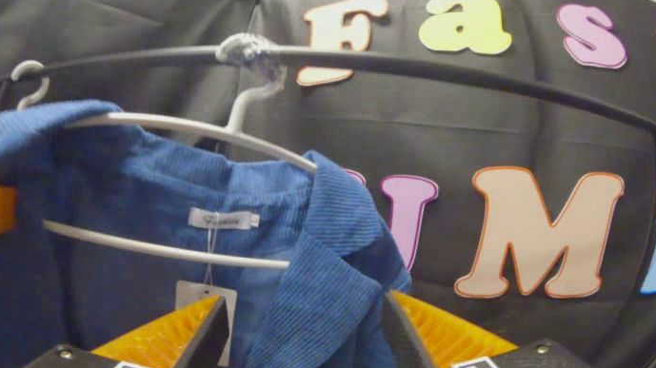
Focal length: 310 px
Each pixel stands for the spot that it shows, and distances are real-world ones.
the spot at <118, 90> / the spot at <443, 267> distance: 0.890 meters
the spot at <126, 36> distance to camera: 0.560 meters
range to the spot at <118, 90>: 0.598 meters
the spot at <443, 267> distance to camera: 0.571 meters
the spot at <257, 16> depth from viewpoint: 0.954 meters
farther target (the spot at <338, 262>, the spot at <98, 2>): the spot at <98, 2>
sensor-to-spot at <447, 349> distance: 0.090 meters
